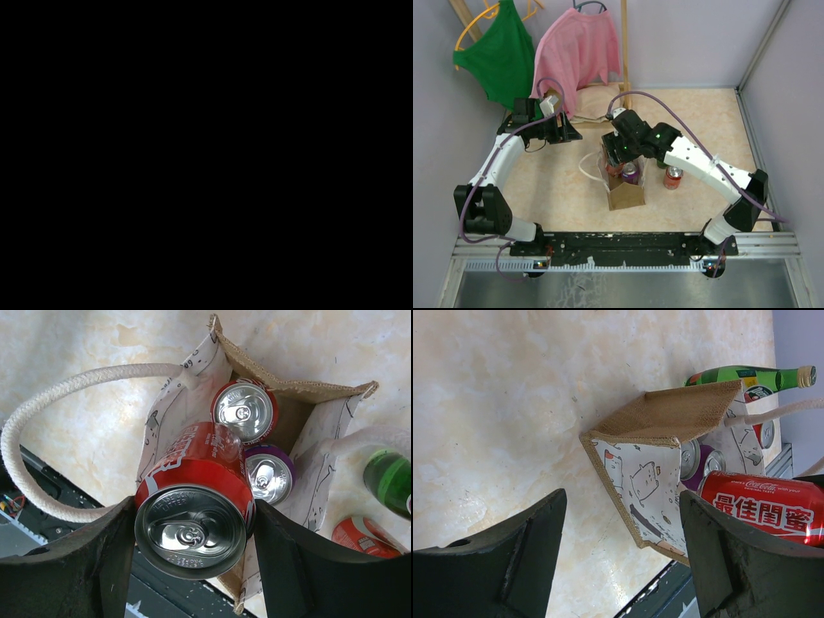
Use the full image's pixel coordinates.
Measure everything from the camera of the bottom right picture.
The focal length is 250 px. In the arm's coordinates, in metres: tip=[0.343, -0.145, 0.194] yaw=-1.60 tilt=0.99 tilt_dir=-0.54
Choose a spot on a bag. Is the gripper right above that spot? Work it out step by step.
Bag: at (650, 438)
Going straight down, the gripper lands at: (534, 473)
Error right in the image ≈ 0.076 m
Error up in the image ≈ 0.038 m
Image right, in the arm's axes = (cos(yaw), sin(yaw)) = (cos(-1.60), sin(-1.60)) = (-0.029, -1.000)
Image up, in the arm's axes = (-sin(yaw), cos(yaw)) = (1.000, -0.029)
Move = error right × image right + error up × image up = 0.076 × (-0.029, -1.000) + 0.038 × (1.000, -0.029) = (0.036, -0.077) m
New position = tip + move = (0.343, -0.145) + (0.036, -0.077) = (0.379, -0.222) m
Distance to move = √(0.036² + (-0.077)²) = 0.085 m
Lined up (within 0.02 m)? 0.085 ≥ 0.02, so no
